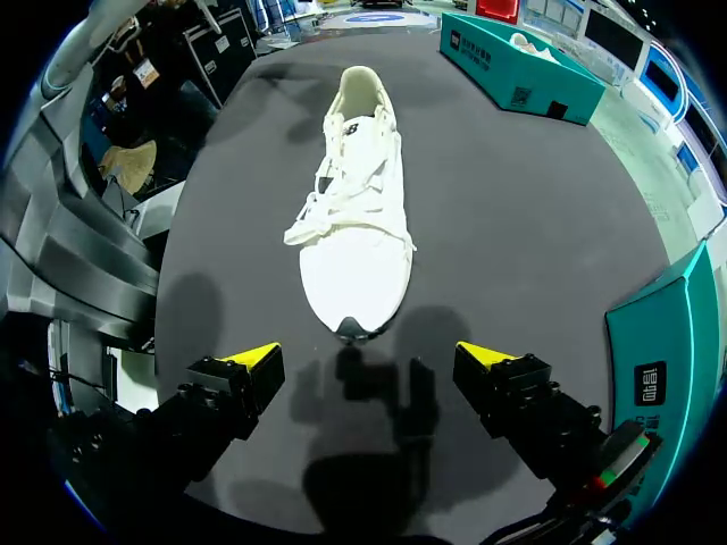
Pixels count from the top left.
Find the distance between the spot at pixel (275, 299) and the camera.
24.3 cm
How far back from the lens is the spot at pixel (323, 208)?
20.5 cm
Depth comparison between the spot at pixel (392, 60) and the spot at pixel (415, 235): which is farther?
the spot at pixel (392, 60)
Find the depth of the spot at pixel (445, 220).
26.2 cm
How far back from the lens is the spot at pixel (516, 179)?
27.9 cm
